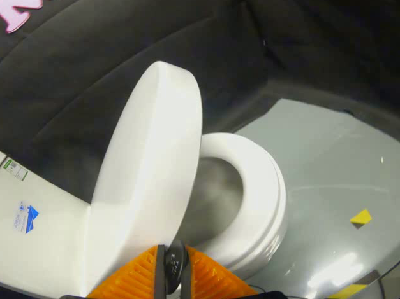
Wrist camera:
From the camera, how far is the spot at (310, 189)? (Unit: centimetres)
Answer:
52.6cm
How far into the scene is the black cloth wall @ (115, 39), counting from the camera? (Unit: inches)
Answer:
23.1in
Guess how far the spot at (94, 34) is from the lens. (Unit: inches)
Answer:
21.5in
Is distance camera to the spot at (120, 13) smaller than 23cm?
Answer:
no
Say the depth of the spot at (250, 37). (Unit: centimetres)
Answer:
74.2cm
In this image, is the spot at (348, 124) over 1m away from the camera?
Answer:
no
